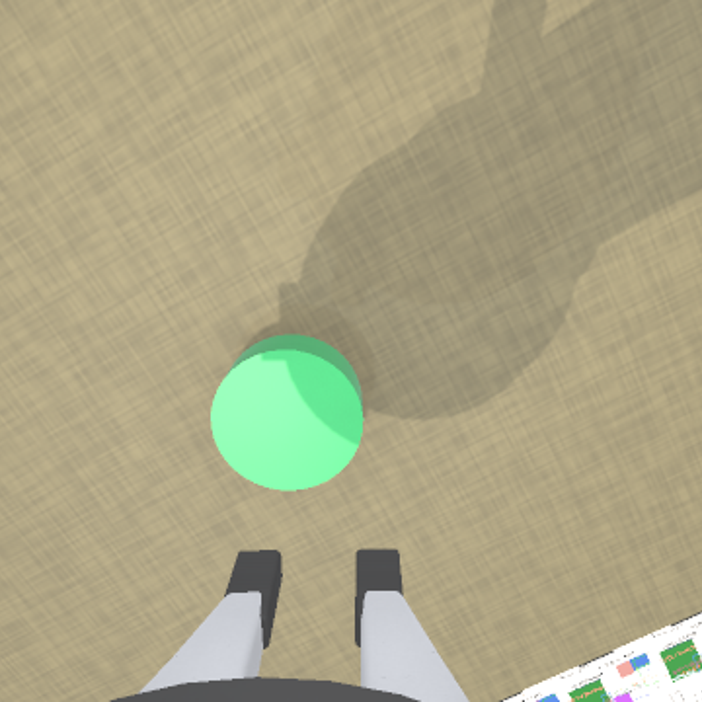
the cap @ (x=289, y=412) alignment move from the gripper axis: Left 1.4 centimetres; up 0.9 centimetres
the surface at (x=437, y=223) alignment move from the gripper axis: Right 3.5 centimetres; up 6.7 centimetres
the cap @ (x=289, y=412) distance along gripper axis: 6.4 centimetres
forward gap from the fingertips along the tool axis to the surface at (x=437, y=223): 8.5 centimetres
